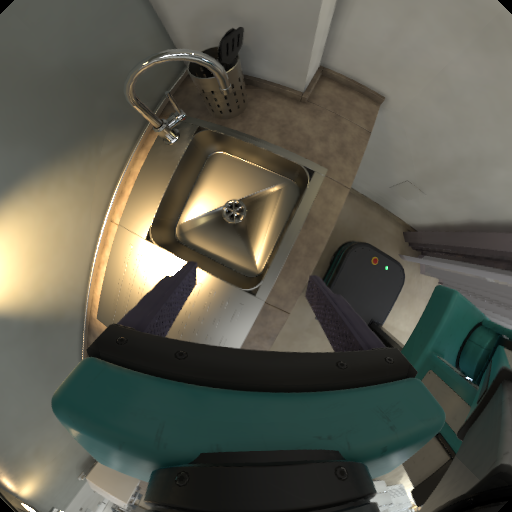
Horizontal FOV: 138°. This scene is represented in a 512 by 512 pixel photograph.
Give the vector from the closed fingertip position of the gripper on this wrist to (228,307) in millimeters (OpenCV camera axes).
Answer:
(-68, 110, 331)

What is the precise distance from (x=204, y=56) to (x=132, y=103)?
0.181 m

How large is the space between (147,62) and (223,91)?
17.0cm

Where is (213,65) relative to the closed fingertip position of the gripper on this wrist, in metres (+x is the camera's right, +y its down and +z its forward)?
(-0.070, -0.353, 0.050)

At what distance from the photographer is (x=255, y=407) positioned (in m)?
0.048

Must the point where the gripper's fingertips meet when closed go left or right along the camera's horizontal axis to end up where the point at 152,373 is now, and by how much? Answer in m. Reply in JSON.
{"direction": "left", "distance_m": 0.029}

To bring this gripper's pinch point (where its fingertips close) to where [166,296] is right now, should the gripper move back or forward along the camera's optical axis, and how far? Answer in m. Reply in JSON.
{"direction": "back", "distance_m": 0.082}

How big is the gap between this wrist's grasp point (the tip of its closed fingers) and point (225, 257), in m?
0.490

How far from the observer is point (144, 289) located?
1.813ft

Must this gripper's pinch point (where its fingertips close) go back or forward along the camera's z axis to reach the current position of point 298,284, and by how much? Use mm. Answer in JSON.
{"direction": "forward", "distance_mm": 316}

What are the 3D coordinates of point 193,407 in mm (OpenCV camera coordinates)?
(-17, 40, 44)

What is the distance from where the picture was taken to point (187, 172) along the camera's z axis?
0.587m

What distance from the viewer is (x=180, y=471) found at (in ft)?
0.083

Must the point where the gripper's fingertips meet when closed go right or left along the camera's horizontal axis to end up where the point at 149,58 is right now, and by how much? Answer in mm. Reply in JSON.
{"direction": "left", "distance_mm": 169}

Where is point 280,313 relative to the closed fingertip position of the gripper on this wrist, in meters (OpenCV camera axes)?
(0.067, 0.125, 0.327)

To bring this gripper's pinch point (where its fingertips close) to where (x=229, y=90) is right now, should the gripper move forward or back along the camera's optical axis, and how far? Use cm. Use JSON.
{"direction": "forward", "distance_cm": 13.2}

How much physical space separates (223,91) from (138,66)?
0.181 meters

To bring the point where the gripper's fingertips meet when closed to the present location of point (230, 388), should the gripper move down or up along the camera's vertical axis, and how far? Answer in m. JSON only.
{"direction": "down", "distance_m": 0.017}

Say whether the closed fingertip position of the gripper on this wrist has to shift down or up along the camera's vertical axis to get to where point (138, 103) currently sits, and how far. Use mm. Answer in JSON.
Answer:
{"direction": "up", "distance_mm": 341}

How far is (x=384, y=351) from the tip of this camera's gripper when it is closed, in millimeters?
146
